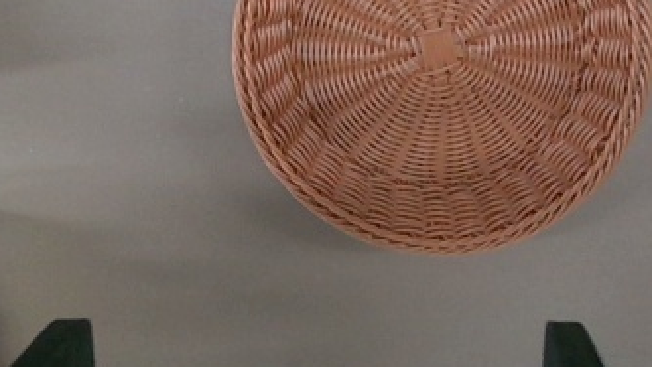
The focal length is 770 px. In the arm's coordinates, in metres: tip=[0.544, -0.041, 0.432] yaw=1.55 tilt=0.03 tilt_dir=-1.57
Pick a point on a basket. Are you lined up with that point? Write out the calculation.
Basket: pixel (444, 40)
Going straight down, the gripper lands at: (379, 64)
Offset right in the image ≈ 0.049 m
Offset up in the image ≈ 0.017 m
Image right, in the arm's axes = (cos(yaw), sin(yaw)) = (cos(1.55), sin(1.55)) = (0.021, 1.000)
Image up, in the arm's axes = (-sin(yaw), cos(yaw)) = (-1.000, 0.021)
Move = offset right × image right + offset up × image up = 0.049 × (0.021, 1.000) + 0.017 × (-1.000, 0.021) = (-0.016, 0.049) m
New position = tip + move = (0.544, -0.041) + (-0.016, 0.049) = (0.528, 0.008) m
Length of the move = √((-0.016)² + 0.049²) = 0.052 m
Lined up (within 0.02 m)? 0.052 ≥ 0.02, so no
